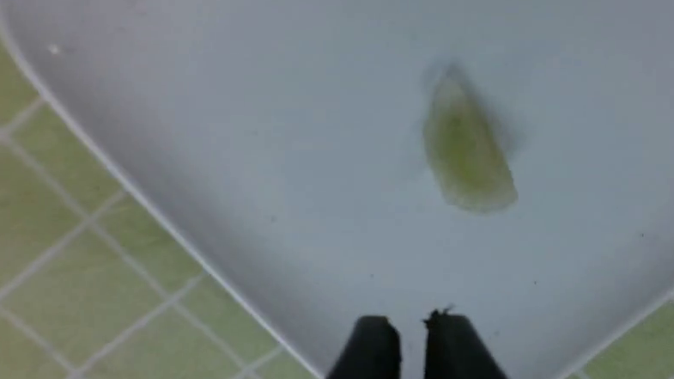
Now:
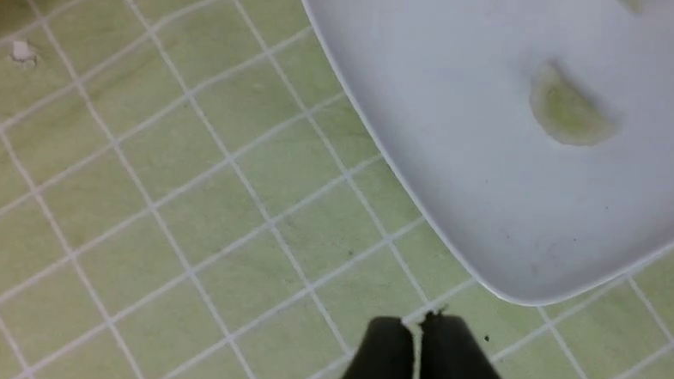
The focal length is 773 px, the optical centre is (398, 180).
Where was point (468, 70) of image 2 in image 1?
[320, 123]
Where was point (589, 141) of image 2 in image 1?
[504, 199]
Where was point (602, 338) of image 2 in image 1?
out of view
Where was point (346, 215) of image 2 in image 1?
[181, 348]
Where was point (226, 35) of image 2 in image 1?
out of view
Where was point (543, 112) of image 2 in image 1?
[437, 169]
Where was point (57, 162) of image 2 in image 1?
out of view
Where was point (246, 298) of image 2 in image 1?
out of view
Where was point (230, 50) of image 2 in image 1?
out of view
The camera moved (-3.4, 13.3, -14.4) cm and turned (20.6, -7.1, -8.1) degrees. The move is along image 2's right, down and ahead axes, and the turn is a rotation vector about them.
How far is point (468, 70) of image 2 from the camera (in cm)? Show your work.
Same point in image 1: (320, 123)
Lens distortion: small
Without the rotation = (320, 123) rotated by (-20.6, 7.1, 8.1) degrees = (404, 402)
Parallax in y = 402 - 70 = 332 px
Pixels from centre = 402 - 180 = 222 px
Depth = (focal length · move down - pixels from centre · move ahead) / parallax = (773 · 13.3 - 222 · (-14.4)) / 332 = (10280.9 - (-3196.8)) / 332 = 13477.7 / 332 = 40.6 cm
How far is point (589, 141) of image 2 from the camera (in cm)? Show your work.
Same point in image 1: (504, 199)
Lens distortion: small
Without the rotation = (504, 199) rotated by (-20.6, 7.1, 8.1) degrees = (592, 521)
Parallax in y = 521 - 141 = 380 px
Pixels from centre = 521 - 180 = 341 px
Depth = (focal length · move down - pixels from centre · move ahead) / parallax = (773 · 13.3 - 341 · (-14.4)) / 380 = (10280.9 - (-4910.4)) / 380 = 15191.3 / 380 = 40.0 cm
